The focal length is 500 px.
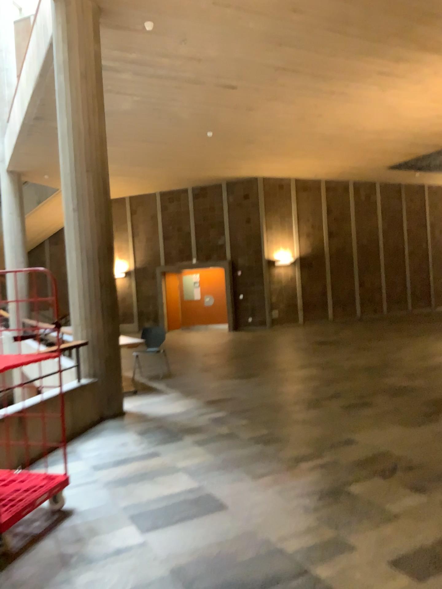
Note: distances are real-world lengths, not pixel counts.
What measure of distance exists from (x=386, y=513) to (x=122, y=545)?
1.59 metres

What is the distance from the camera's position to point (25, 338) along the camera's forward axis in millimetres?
3500

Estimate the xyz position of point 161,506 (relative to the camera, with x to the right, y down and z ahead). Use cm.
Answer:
(-40, 142, 330)

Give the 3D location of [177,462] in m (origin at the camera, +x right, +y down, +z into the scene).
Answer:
(-0.37, 1.40, 4.11)

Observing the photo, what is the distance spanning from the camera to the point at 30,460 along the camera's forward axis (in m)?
4.03

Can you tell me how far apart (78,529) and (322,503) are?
1538 millimetres

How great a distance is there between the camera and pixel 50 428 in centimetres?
349

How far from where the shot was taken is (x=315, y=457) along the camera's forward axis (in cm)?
403

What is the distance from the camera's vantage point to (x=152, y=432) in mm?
4930

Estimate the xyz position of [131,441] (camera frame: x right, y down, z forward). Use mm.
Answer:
(-851, 1399, 4668)

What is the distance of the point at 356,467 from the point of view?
12.4 ft

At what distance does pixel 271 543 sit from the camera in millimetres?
2760

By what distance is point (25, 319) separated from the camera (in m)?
3.54

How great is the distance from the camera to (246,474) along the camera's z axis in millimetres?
3781
